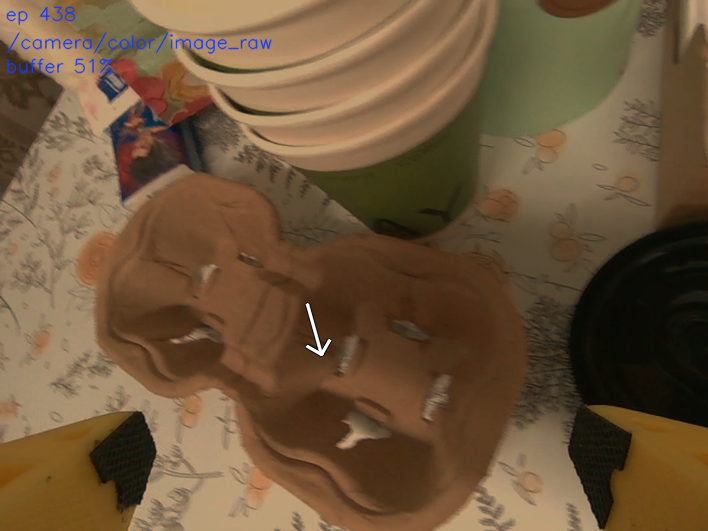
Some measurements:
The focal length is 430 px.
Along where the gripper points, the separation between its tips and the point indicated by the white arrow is 9.6cm.
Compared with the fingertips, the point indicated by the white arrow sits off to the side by 1.7cm left.
